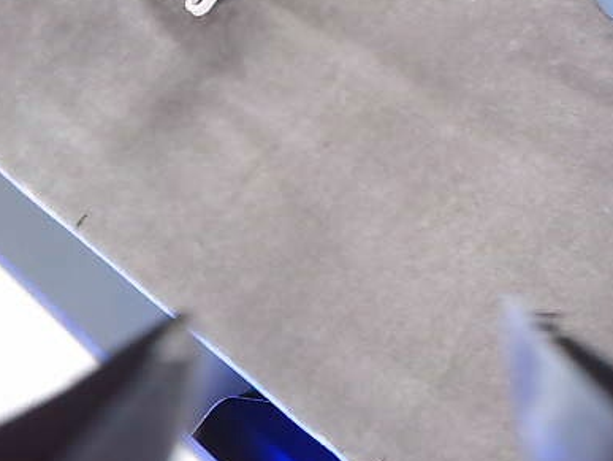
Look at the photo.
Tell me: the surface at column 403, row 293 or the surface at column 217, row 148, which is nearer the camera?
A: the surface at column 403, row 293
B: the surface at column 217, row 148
A: the surface at column 403, row 293
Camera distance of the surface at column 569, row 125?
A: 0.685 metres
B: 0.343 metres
B: 0.343 metres
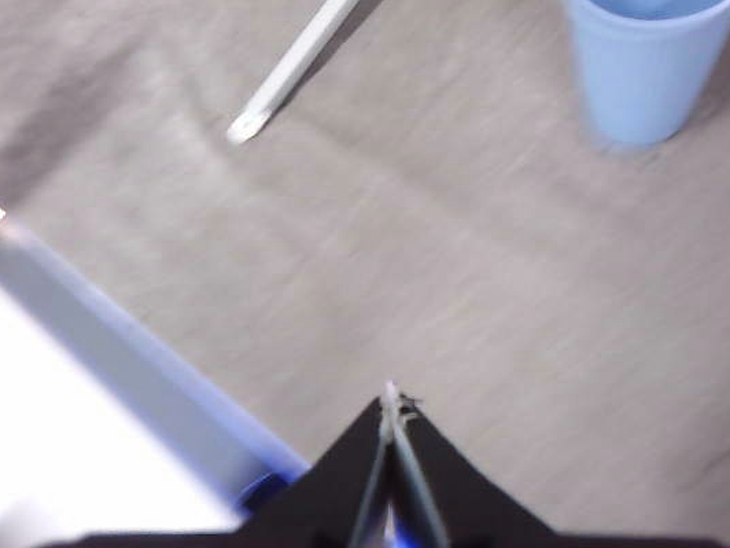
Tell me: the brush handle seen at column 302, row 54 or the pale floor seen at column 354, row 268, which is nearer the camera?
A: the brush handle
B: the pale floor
B: the pale floor
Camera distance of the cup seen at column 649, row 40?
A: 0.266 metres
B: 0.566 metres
A: 0.266 metres
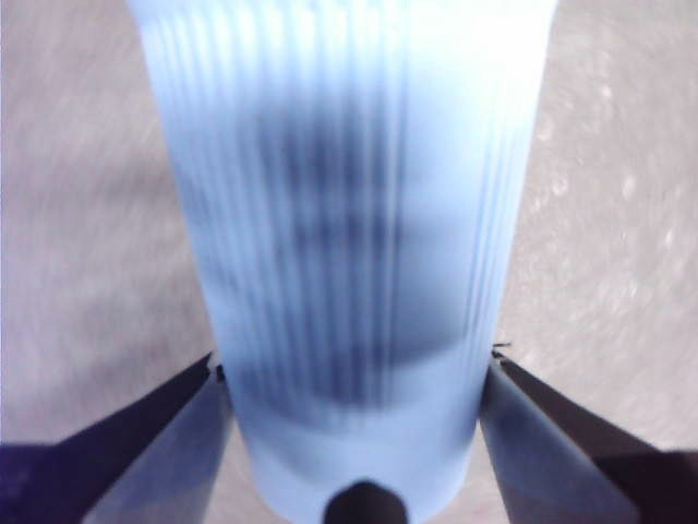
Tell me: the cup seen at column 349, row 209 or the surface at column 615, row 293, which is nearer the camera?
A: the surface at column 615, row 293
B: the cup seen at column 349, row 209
B: the cup seen at column 349, row 209
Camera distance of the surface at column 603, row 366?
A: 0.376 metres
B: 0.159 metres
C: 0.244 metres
A: 0.376 metres
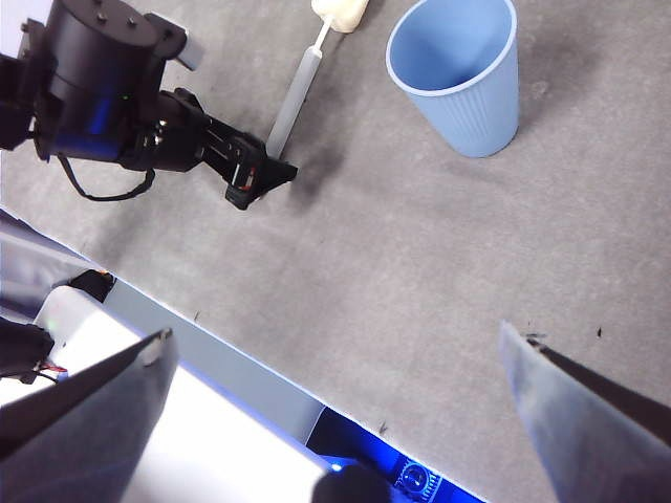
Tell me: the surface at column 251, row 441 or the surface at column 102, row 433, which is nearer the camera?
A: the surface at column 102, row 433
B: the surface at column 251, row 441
A: the surface at column 102, row 433
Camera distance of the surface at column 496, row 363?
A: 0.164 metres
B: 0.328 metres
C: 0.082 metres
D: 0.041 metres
B: 0.328 metres
